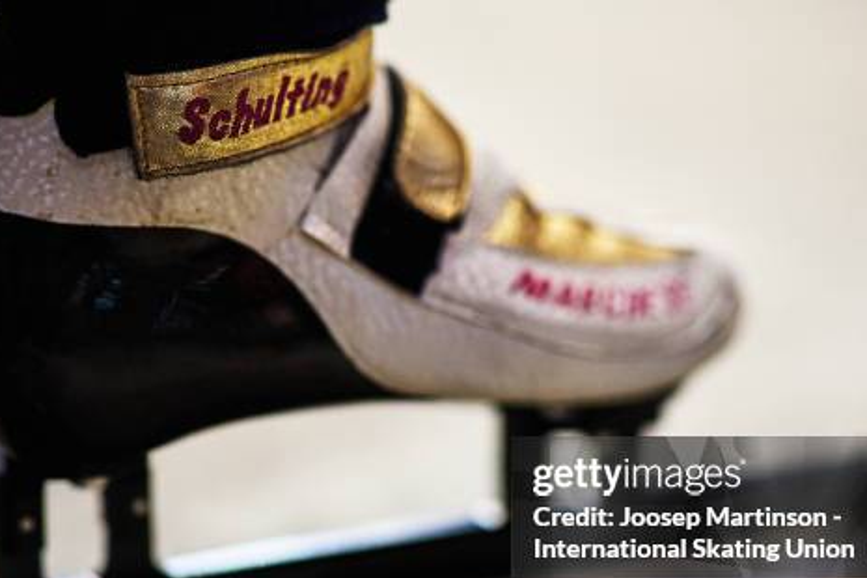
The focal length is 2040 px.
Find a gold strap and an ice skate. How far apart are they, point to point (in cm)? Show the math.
Gold strap: pixel (245, 107), depth ~ 63.6 cm
Ice skate: pixel (278, 276), depth ~ 67.1 cm
Difference in the image plane ~ 5.2 cm
Depth difference = 67.1 - 63.6 = 3.5 cm
Straight-line distance = sqrt(difference in the image plane**2 + depth difference**2) = sqrt(5.2**2 + 3.5**2) = 6.3 cm
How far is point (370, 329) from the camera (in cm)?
69.2
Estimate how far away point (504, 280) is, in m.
0.709
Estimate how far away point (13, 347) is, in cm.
64.6
